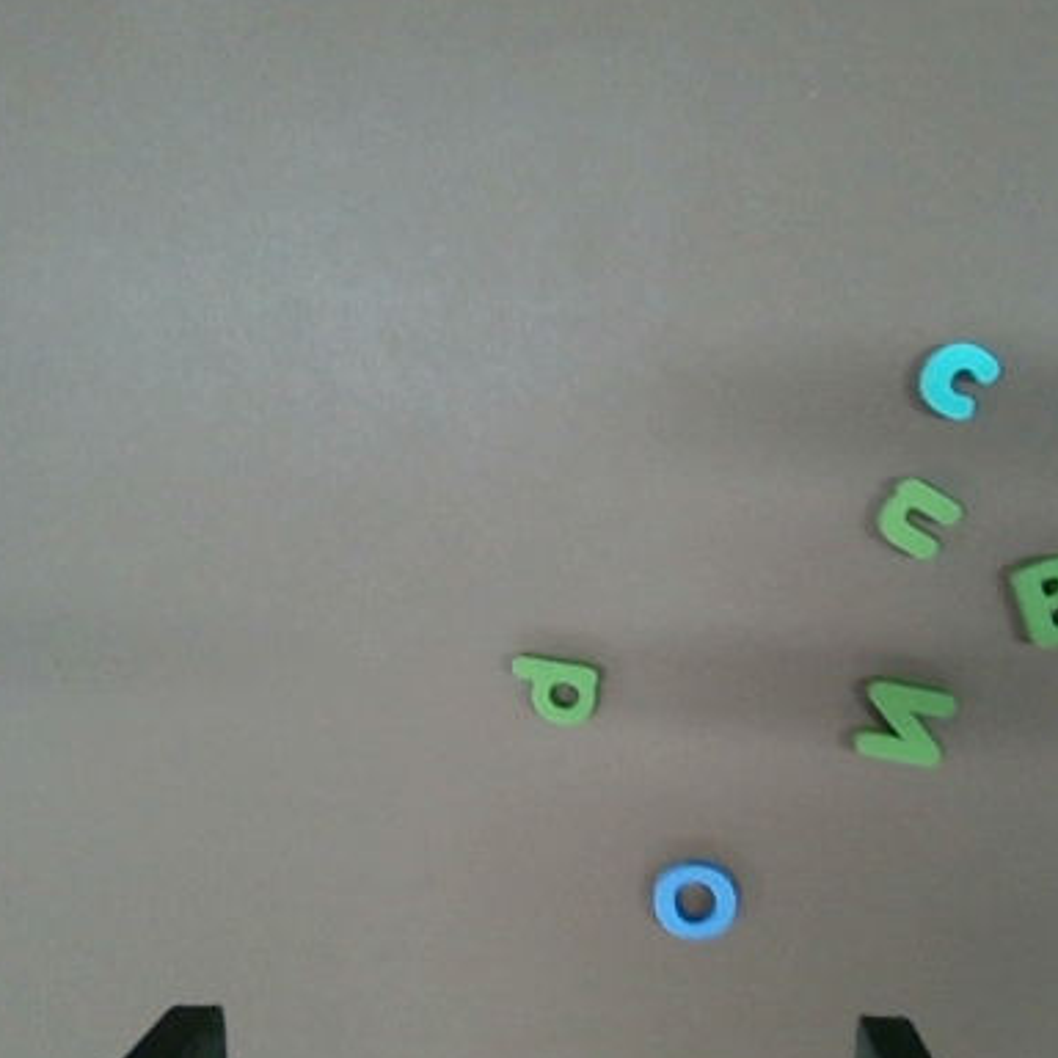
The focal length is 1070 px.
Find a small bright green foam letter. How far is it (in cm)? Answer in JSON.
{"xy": [916, 500], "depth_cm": 37.7}
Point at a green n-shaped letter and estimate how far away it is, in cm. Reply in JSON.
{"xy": [896, 701], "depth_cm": 39.7}
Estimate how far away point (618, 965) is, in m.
0.444
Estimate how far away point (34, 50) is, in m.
0.366
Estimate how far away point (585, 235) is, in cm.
36.9
